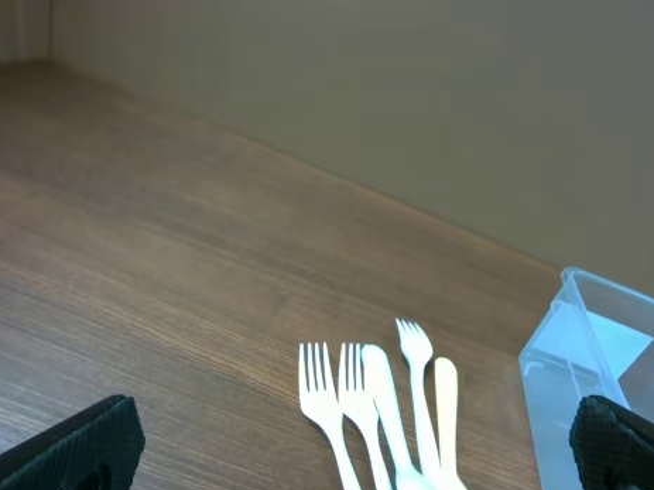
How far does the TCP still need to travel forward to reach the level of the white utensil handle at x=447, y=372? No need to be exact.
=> 22 centimetres
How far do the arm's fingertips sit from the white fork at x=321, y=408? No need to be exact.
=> 22 centimetres
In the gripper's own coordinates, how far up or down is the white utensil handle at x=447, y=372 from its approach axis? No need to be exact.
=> 17 centimetres down
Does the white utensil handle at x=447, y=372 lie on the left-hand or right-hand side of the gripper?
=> Right
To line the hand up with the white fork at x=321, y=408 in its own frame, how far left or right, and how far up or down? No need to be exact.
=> 3 centimetres left, 15 centimetres down
